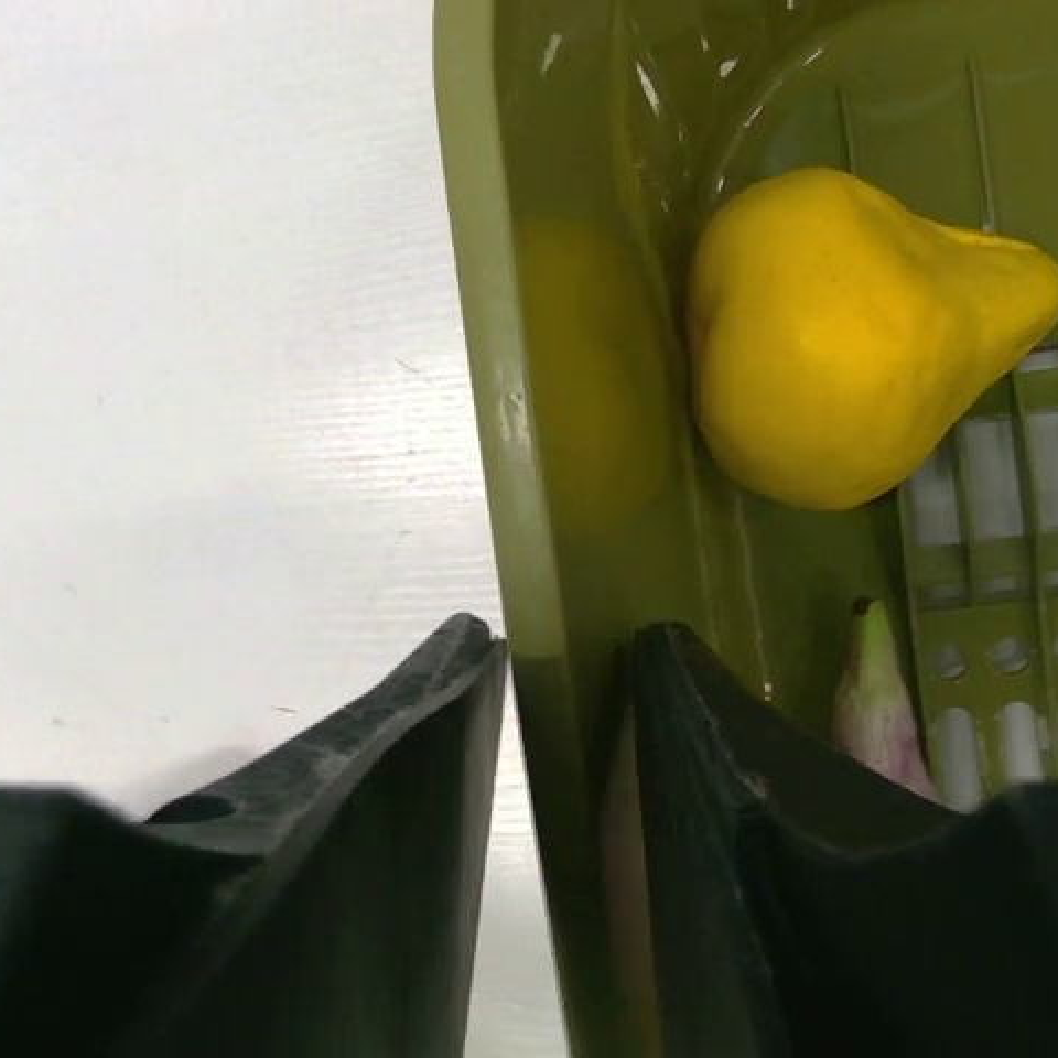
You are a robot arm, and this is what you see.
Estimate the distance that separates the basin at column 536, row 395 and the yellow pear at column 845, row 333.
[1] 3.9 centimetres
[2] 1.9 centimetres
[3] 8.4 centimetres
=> [3] 8.4 centimetres
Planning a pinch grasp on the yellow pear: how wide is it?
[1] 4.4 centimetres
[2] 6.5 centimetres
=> [2] 6.5 centimetres
